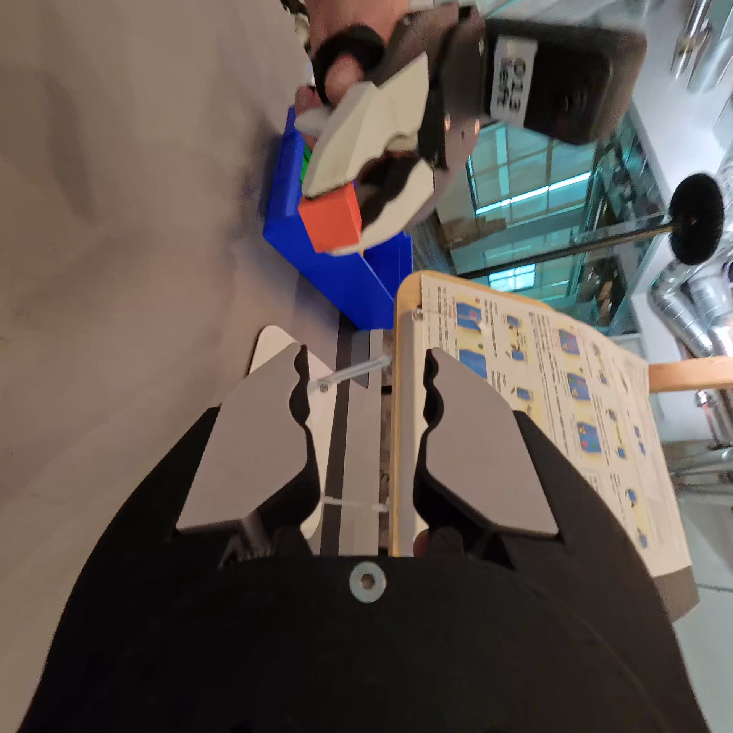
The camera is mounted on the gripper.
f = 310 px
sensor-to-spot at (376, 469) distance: 575 millimetres
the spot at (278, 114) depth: 433 millimetres
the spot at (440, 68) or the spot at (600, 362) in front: The spot at (440, 68)
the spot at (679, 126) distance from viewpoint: 2677 millimetres
